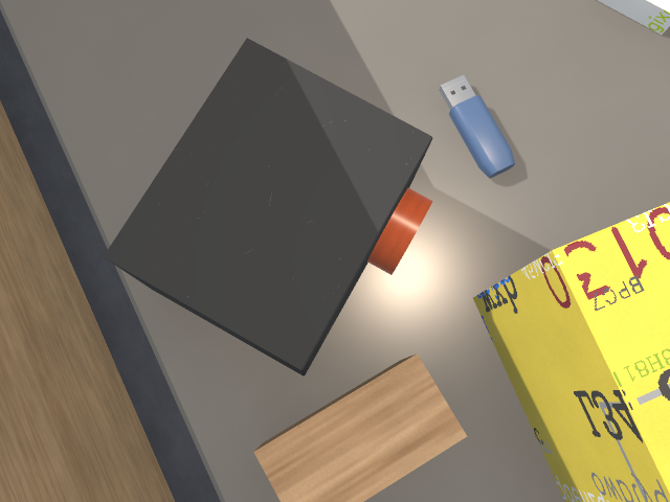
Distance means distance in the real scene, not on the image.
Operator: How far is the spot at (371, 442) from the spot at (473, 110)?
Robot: 15 centimetres
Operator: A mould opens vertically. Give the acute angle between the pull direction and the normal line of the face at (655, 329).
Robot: 0 degrees
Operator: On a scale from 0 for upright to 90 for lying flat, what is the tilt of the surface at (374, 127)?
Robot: 90 degrees
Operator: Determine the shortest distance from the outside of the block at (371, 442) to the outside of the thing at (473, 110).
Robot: 9 centimetres
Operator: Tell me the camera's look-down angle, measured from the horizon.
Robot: 78 degrees
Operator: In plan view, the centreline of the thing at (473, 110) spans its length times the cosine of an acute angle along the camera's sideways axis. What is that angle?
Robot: 64 degrees
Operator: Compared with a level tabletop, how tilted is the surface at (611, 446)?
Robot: 90 degrees
